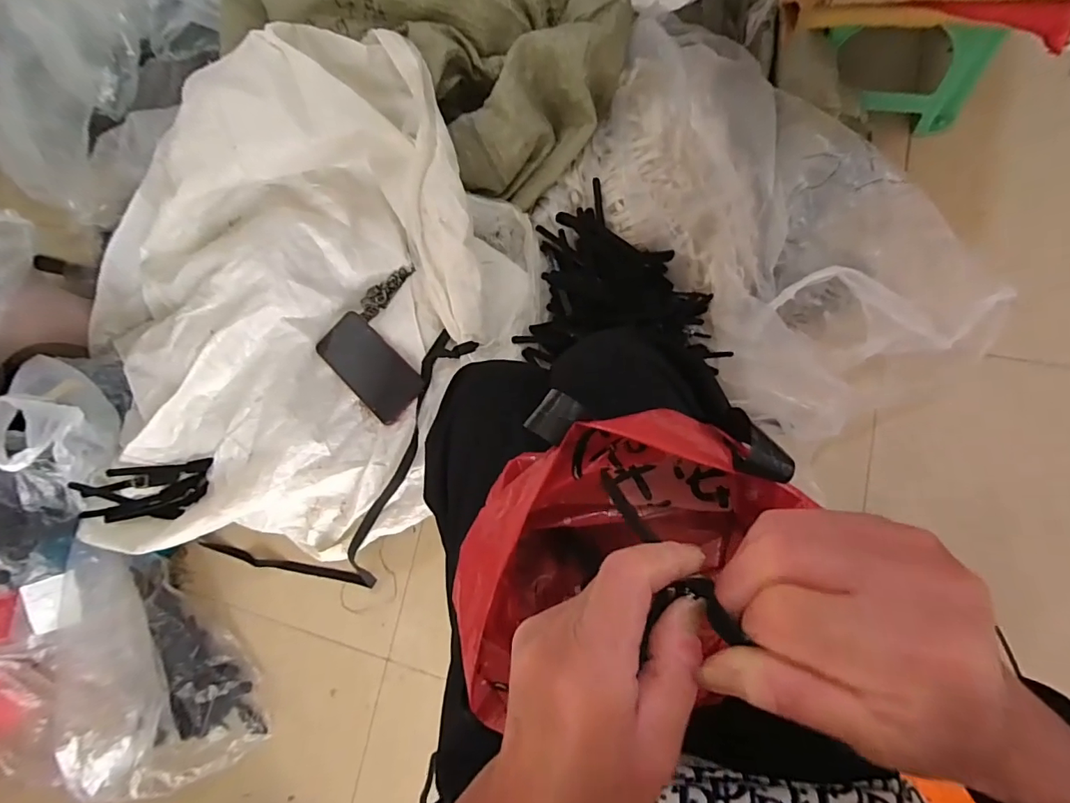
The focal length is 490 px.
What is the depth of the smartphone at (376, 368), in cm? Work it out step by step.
Opposite edges: (331, 328), (409, 406)
Physical size across the line of sight: about 14.9 cm
Apparent size = sqrt((409 - 331)^2 + (406 - 328)^2) = 110 px
Distance from the camera = focal length * physical size / apparent size = 490 * 14.9 / 110 = 66.4 cm
